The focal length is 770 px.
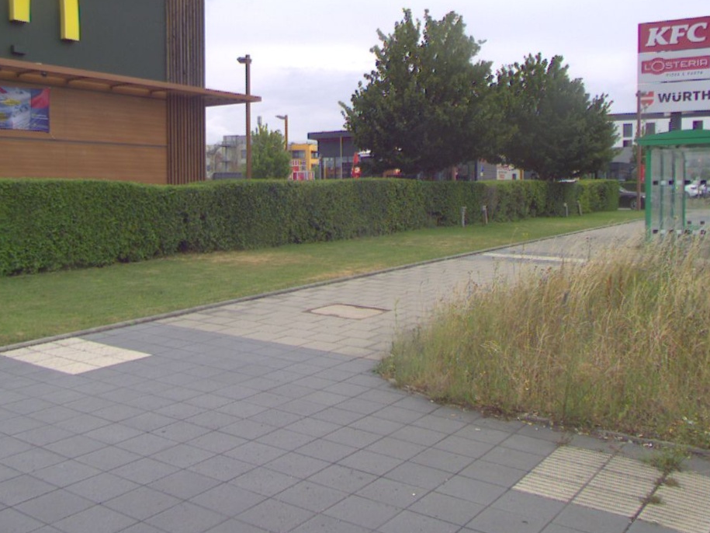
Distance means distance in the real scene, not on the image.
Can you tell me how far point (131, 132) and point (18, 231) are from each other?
32.8 feet

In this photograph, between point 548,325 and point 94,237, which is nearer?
point 548,325

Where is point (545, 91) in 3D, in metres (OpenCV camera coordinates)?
(7.51, -6.73, 31.56)

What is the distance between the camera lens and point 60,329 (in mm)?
7407

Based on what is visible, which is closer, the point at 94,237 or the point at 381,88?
the point at 94,237

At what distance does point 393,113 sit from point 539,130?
10770 millimetres

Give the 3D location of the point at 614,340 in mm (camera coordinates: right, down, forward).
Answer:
(2229, 609, 7113)

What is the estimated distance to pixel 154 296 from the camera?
9506 millimetres

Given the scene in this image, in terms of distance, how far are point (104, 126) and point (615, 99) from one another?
2175 cm

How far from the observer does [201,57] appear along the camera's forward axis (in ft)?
74.1

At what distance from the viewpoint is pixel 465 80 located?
23.5 metres

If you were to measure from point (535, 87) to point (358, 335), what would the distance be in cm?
2621

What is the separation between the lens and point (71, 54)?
18.6 m

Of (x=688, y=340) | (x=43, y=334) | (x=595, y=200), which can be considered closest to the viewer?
(x=688, y=340)

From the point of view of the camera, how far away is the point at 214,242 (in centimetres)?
1485

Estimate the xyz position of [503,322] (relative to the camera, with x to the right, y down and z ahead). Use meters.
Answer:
(1.35, 0.48, 7.38)

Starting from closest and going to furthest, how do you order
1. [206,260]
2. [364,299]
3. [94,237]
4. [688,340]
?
[688,340] < [364,299] < [94,237] < [206,260]

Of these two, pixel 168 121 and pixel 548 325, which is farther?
pixel 168 121

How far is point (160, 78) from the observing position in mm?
21296

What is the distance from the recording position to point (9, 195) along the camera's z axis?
35.6 ft

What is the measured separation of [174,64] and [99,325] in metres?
15.6

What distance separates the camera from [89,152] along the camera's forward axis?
19317mm

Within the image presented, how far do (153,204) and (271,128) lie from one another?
115ft
